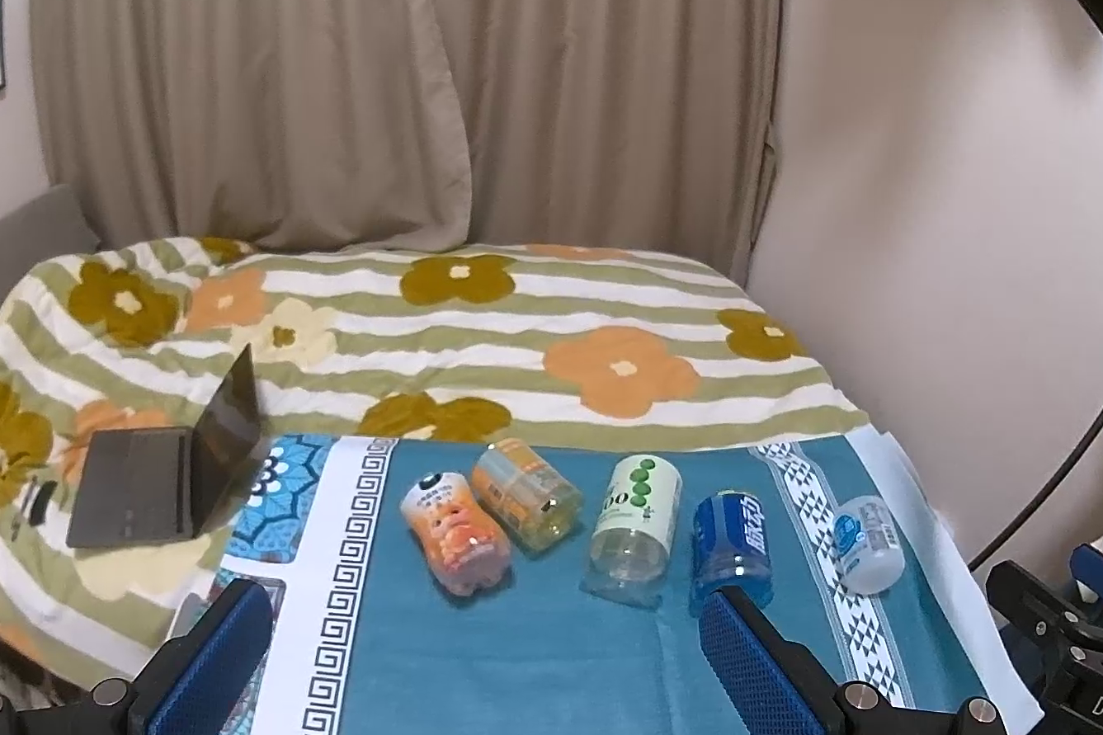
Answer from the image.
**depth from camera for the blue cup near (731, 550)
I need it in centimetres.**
Roughly 33.6 centimetres

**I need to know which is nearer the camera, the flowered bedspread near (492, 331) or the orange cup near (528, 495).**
The orange cup

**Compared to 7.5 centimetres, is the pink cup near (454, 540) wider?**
Nope

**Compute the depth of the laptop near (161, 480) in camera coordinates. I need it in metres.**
Roughly 0.696 metres

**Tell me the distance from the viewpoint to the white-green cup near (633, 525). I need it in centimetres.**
Roughly 35.0 centimetres

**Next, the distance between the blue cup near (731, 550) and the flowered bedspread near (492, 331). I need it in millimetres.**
Roughly 744 millimetres

